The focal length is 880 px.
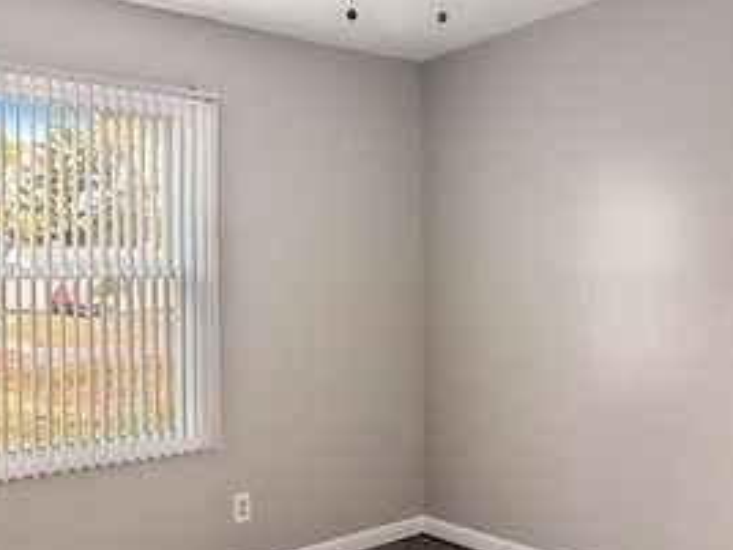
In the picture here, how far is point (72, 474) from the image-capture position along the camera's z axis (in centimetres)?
343

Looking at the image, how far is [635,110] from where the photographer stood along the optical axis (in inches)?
137

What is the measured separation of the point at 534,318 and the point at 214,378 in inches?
56.7

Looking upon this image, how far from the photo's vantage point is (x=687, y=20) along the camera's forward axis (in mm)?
3291

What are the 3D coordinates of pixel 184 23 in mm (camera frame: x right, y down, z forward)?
(-763, -1064, 3744)

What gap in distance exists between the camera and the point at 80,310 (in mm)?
3426

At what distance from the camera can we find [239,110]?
153 inches

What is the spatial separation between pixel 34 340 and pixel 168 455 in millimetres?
739

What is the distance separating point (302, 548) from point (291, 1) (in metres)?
2.42

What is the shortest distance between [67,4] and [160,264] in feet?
3.50

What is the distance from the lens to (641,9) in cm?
346

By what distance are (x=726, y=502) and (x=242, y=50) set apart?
2.72m

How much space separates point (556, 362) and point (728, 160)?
1160mm

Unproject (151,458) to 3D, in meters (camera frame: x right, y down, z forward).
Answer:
(-0.87, 0.75, 3.62)

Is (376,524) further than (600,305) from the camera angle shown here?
Yes

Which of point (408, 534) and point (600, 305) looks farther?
point (408, 534)

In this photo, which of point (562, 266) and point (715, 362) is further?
point (562, 266)

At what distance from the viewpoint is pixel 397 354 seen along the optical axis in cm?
444

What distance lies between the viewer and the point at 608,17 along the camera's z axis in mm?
3590

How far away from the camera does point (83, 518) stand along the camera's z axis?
345 centimetres

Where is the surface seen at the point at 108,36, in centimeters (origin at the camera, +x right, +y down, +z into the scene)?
(-102, -95, 354)
